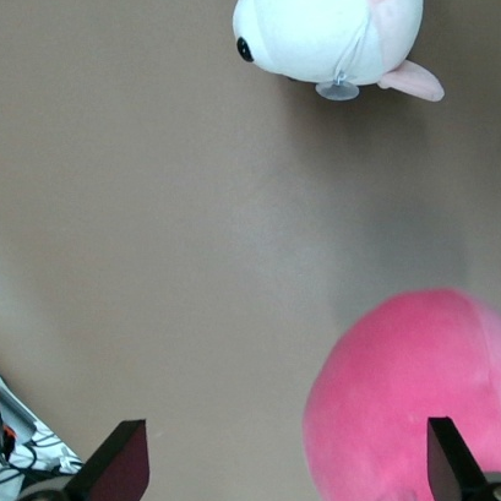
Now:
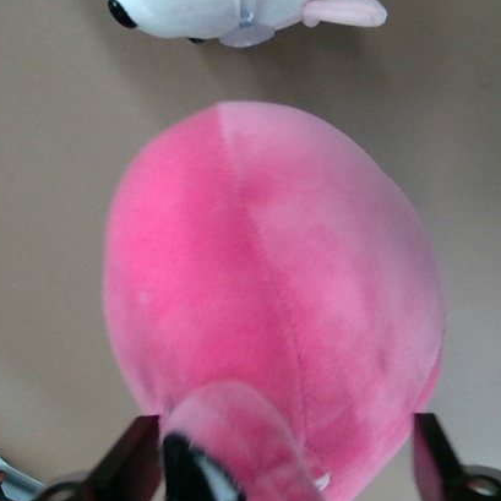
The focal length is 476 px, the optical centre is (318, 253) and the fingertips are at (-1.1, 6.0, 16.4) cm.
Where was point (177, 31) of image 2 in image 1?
[283, 71]
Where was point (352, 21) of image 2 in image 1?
[415, 93]
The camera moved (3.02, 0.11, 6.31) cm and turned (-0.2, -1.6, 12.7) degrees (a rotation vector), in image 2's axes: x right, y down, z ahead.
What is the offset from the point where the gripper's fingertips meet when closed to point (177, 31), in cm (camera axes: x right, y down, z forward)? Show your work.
In image 1: (283, 71)
Lens distortion: small
Without the rotation = (283, 71) rotated by (0.2, 1.6, -12.7) degrees = (257, 80)
Parallax in x = 257 − 177 = 80 px
Pixels from centre = 257 − 318 = -61 px
Depth = (focal length × move right − pixels from centre × move ahead) / parallax = (476 × 3.02 − (-61) × 6.31) / 80 = (1437.52 − (-384.91)) / 80 = 1822.43 / 80 = 22.8 cm
Right of the camera ≈ -6.9 cm
Down from the camera ≈ -10.7 cm
Offset = (right, down, depth) − fingertips = (-6.9, -10.7, 22.8) − (-1.1, 6.0, 16.4) = (-5.8, -16.7, 6.4) cm
Would closing now pinch that exact spot? no
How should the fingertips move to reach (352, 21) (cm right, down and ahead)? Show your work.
In image 1: (415, 93)
Lens distortion: small
Without the rotation = (415, 93) rotated by (0.2, 1.6, -12.7) degrees = (391, 71)
Parallax in y = 71 − 21 = 50 px
Pixels from centre = 71 − 253 = -182 px
Depth = (focal length × move down − pixels from centre × move ahead) / parallax = (476 × 0.11 − (-182) × 6.31) / 50 = (52.36 − (-1148.42)) / 50 = 1200.78 / 50 = 24.0 cm
Right of the camera = (x − centre x) × depth / focal length = (352 − 318) × 24.0 / 476 = 1.7 cm
Down from the camera = (y − centre y) × depth / focal length = (21 − 253) × 24.0 / 476 = -11.7 cm
Offset = (right, down, depth) − fingertips = (1.7, -11.7, 24.0) − (-1.1, 6.0, 16.4) = (2.8, -17.7, 7.6) cm
Would closing now pinch that exact spot? no
